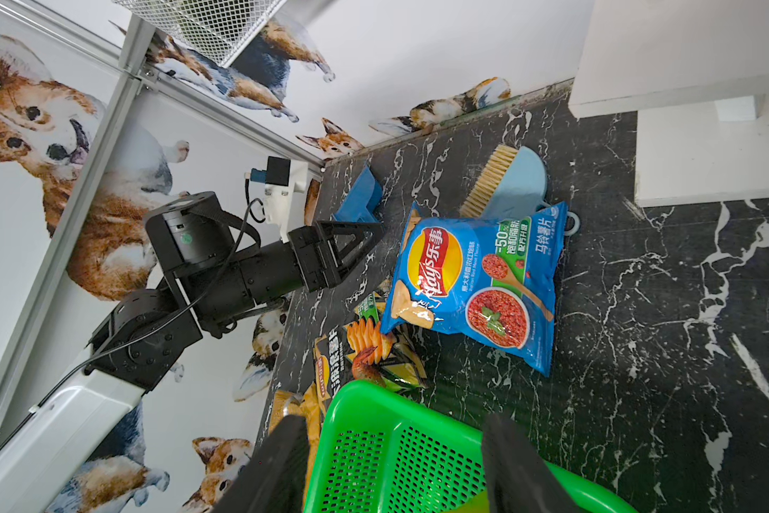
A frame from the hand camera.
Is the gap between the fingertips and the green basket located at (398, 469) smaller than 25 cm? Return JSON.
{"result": false}
